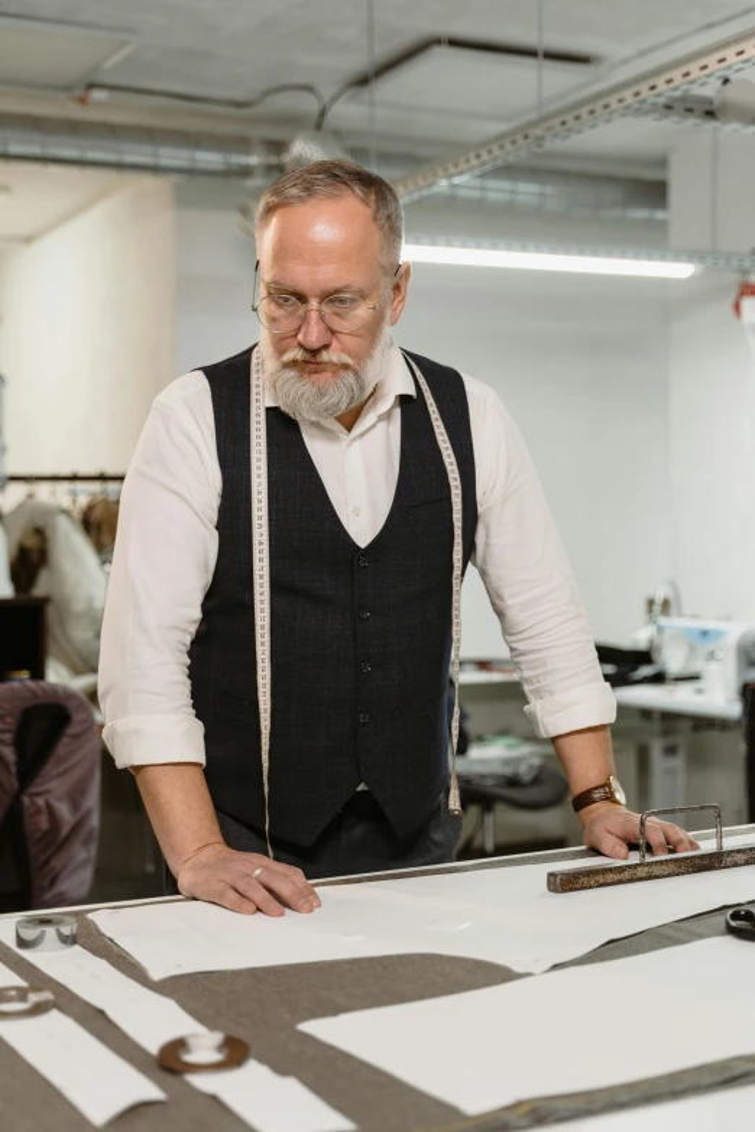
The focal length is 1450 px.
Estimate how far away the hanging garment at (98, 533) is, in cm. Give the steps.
Edge pixels: (110, 497), (101, 563)
Physical span ≈ 26.6 cm
Apparent span = √((110 − 101)² + (563 − 497)²) = 67 px
Depth = focal length × physical span / apparent span = 1450 × 26.6 / 67 = 575.7 cm
